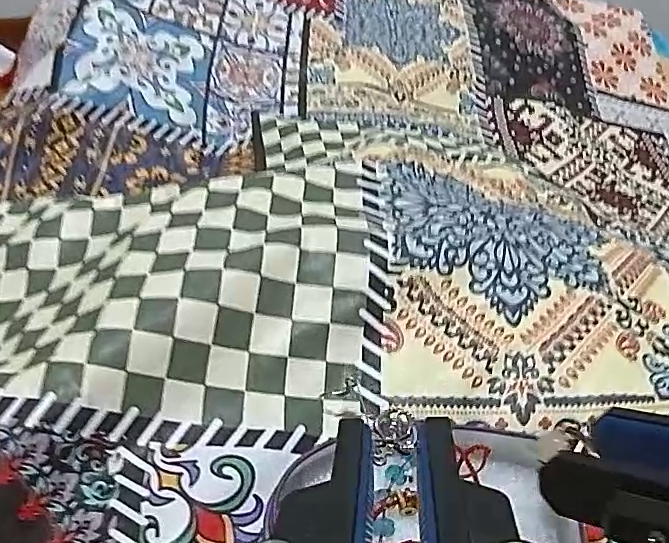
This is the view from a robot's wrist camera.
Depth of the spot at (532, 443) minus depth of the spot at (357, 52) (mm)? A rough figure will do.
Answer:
-357
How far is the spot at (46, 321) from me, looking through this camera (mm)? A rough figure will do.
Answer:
226
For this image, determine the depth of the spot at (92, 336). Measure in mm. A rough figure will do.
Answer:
204
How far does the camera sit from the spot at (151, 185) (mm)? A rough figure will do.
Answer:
414
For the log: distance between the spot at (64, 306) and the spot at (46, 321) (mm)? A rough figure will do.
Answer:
10
